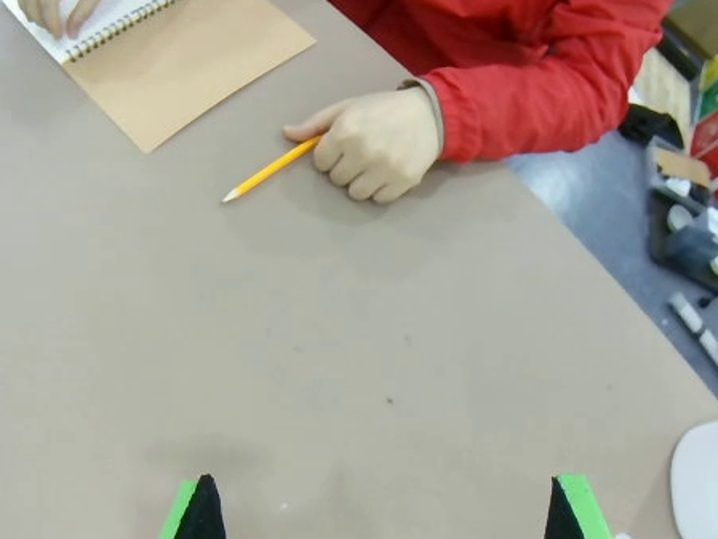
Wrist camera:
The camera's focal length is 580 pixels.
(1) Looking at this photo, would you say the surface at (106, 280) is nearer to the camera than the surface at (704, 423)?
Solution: yes
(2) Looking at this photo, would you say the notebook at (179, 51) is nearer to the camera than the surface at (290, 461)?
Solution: no
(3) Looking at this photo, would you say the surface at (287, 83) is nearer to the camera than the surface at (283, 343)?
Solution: no
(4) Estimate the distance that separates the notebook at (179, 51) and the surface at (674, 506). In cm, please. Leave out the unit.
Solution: 62.5
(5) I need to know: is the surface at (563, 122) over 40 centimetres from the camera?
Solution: yes
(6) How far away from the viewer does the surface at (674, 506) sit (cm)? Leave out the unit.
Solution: 45.2
